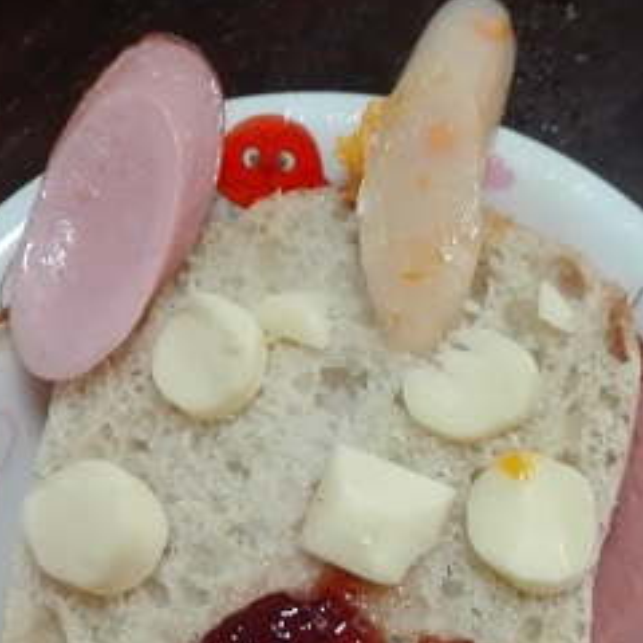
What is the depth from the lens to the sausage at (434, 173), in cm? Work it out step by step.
Opposite edges: (468, 0), (401, 349)
Physical span across the view ≈ 6.8 cm
Span in the image = √((468 - 401)² + (349 - 0)²) = 355 px
Focal length ≈ 1200 px
Distance from the camera = focal length × physical span / span in the image = 1200 × 6.8 / 355 = 23.0 cm
